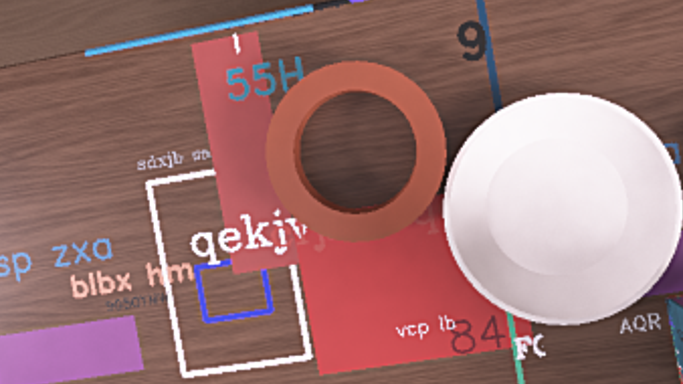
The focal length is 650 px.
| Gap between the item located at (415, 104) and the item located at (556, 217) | 0.004 m |
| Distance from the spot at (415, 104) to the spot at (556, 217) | 0.116 m |
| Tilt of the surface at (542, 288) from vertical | 63 deg |
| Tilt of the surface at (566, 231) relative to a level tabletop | 0 deg |
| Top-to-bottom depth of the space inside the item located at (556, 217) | 0.014 m |
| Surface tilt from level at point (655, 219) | 30 deg |
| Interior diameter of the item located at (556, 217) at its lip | 0.134 m |
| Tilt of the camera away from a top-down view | 8 deg |
